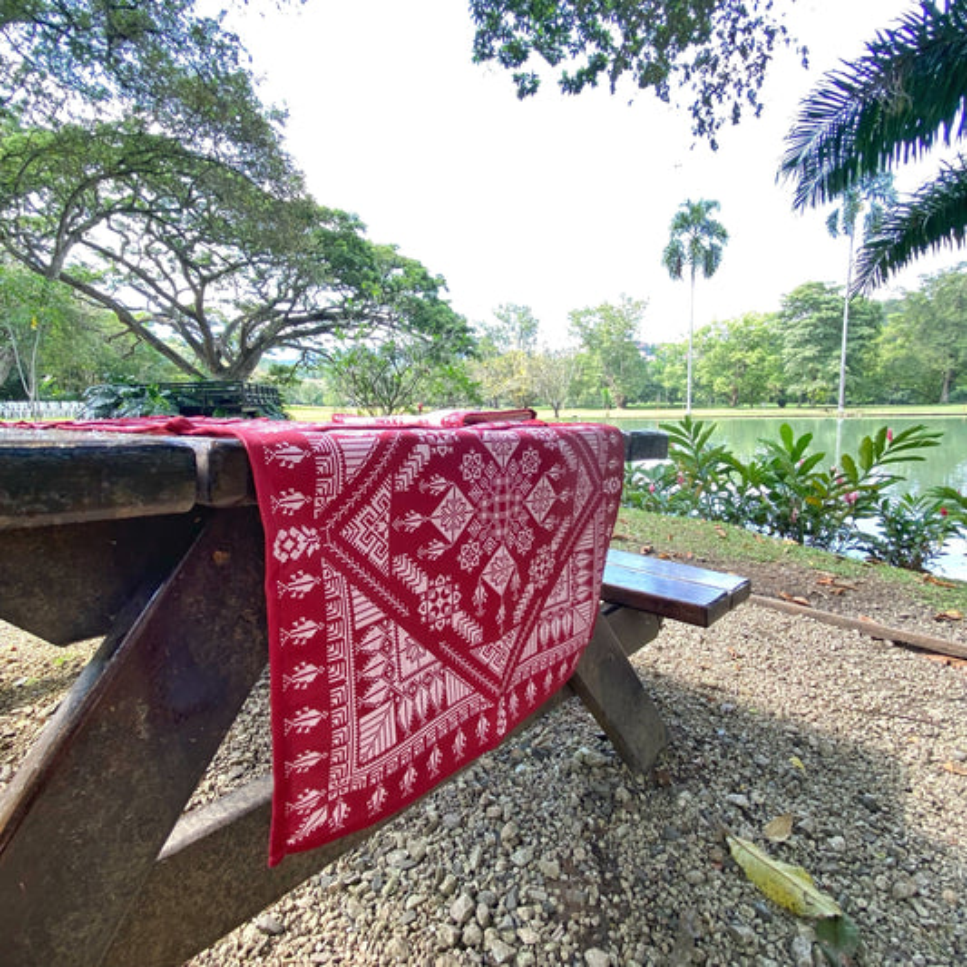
Operator: Which is farther away in this picture, the spot at (298, 732) or the bench leg @ (619, 699)? Use a full sentence.
Robot: Between the bench leg @ (619, 699) and the spot at (298, 732), the one that lies farther from the camera is the bench leg @ (619, 699).
Operator: Which is farther away in this picture, the spot at (331, 766) or the spot at (496, 570)? Use a full sentence.
Robot: Between the spot at (496, 570) and the spot at (331, 766), the one that lies farther from the camera is the spot at (496, 570).
Operator: The spot at (171, 648) — depth? Use a full sentence.
Robot: In camera coordinates, the spot at (171, 648) has a depth of 80.4 cm.
Operator: how far apart the bench leg @ (619, 699) and the spot at (171, 648)
Use a full sentence.
Robot: The Euclidean distance from the bench leg @ (619, 699) to the spot at (171, 648) measures 104.4 cm.
